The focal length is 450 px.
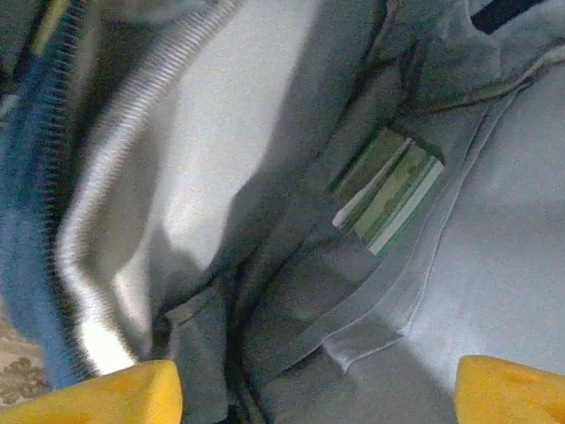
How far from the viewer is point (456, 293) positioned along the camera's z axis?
274 millimetres

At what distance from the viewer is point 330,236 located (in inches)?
15.20

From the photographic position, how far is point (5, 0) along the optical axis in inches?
6.80

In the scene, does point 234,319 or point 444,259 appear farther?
point 234,319

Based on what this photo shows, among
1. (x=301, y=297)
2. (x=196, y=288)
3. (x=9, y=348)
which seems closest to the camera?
(x=196, y=288)

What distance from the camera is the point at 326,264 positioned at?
37.9cm

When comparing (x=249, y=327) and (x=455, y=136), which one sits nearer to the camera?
(x=455, y=136)

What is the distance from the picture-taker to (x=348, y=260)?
0.362m

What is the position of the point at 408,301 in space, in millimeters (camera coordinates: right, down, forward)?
(85, 60, 296)

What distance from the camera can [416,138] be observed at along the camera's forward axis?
367 millimetres

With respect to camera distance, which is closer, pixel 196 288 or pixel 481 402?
pixel 481 402

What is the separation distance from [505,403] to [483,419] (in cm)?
1.1

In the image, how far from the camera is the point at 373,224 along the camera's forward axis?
358 mm

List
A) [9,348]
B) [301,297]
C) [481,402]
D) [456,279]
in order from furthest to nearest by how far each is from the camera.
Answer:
[9,348], [301,297], [456,279], [481,402]

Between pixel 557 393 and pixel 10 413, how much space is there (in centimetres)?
8.7

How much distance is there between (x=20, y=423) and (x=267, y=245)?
13.29 inches

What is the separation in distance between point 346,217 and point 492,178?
127 millimetres

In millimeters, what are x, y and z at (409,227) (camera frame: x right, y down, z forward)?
(97, 12, 335)

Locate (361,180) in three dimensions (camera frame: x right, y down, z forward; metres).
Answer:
(0.069, -0.027, 0.385)

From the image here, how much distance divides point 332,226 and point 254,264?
3.09 inches

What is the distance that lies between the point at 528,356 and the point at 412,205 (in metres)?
0.144

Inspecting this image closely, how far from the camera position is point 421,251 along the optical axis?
308 mm

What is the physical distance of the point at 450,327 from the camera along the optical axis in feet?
0.878
